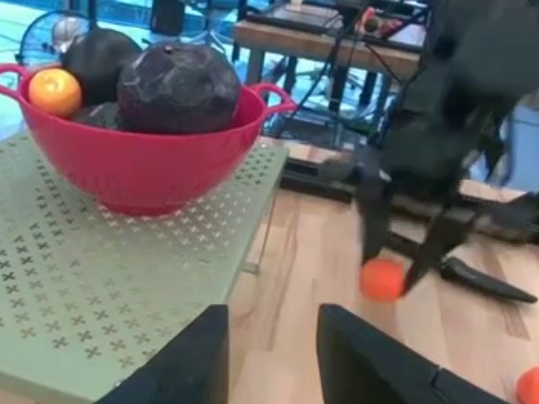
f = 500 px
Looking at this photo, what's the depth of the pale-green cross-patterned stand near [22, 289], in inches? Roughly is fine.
roughly 10 inches

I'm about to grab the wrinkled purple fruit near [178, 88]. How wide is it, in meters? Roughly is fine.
roughly 0.07 meters

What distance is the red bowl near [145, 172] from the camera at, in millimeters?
roughly 266 millimeters

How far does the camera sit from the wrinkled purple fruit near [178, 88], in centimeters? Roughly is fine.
roughly 25 centimeters

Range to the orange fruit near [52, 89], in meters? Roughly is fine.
roughly 0.28 meters

